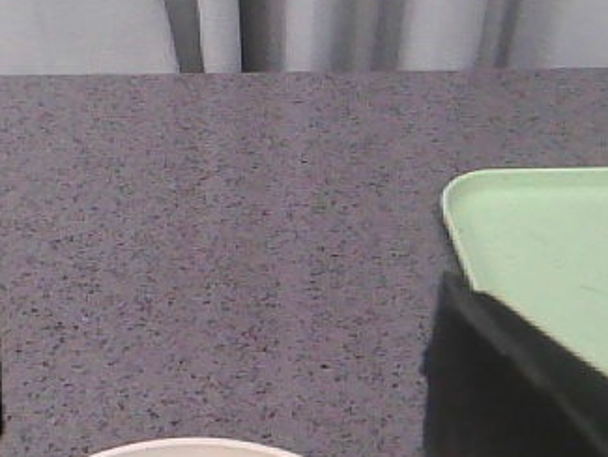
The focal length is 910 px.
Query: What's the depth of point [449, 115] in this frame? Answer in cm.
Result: 59.7 cm
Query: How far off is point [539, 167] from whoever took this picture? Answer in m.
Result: 0.554 m
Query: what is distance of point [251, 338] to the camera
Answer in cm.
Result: 43.3 cm
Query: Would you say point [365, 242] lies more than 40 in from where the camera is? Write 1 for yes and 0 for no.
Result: 0
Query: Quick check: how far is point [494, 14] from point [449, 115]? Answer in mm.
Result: 109 mm
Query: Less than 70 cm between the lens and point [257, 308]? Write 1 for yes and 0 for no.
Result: 1
